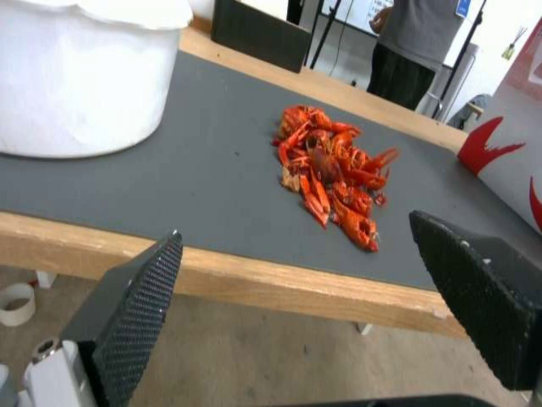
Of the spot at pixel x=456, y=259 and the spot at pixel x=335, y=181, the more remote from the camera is the spot at pixel x=335, y=181.
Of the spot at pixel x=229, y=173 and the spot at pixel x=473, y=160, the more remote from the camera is the spot at pixel x=473, y=160.
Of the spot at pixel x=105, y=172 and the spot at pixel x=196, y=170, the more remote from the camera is the spot at pixel x=196, y=170.
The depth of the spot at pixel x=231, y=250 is twenty centimetres.
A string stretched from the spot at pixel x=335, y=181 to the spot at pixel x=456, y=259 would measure twenty-one centimetres.
